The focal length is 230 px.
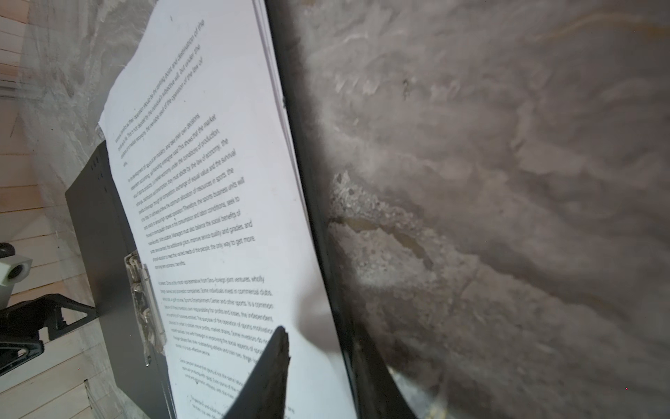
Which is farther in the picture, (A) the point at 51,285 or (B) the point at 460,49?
(A) the point at 51,285

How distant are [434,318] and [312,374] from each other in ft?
0.22

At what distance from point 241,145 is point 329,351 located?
0.10m

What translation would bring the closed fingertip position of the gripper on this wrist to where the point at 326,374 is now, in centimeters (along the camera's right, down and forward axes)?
(0.4, 2.2, 1.2)

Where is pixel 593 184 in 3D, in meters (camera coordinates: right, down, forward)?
(0.062, -0.004, 0.053)

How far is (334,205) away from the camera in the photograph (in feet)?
0.30

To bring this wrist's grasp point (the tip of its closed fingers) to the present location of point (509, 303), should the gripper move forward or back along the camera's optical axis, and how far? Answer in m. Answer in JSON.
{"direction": "back", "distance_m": 0.029}

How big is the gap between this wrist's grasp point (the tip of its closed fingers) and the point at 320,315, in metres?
0.01

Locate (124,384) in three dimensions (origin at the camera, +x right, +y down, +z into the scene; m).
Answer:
(-0.289, 0.250, 0.347)

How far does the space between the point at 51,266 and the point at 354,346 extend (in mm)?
902

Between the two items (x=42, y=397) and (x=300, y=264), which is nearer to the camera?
(x=300, y=264)

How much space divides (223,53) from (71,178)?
0.41 meters

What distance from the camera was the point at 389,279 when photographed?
85 millimetres

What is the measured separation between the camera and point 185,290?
0.546 ft

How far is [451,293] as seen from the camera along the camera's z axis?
0.243ft

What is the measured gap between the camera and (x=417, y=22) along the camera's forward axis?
0.220 feet

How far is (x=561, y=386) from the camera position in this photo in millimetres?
62

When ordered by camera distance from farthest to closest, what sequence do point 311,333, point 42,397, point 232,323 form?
1. point 42,397
2. point 232,323
3. point 311,333

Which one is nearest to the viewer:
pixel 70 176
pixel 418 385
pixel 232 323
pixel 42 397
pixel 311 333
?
pixel 418 385

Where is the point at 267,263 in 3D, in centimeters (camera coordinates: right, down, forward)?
(-2.4, 2.6, 11.1)

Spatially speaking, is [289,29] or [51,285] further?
[51,285]

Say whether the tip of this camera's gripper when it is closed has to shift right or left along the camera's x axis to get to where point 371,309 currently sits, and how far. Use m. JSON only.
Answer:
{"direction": "right", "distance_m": 0.021}

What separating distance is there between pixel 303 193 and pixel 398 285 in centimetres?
4.8

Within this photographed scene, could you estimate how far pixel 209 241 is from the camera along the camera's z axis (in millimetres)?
135

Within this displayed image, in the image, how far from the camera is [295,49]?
3.53 inches

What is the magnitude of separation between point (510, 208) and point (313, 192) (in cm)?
6.4

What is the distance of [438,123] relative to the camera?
69 mm
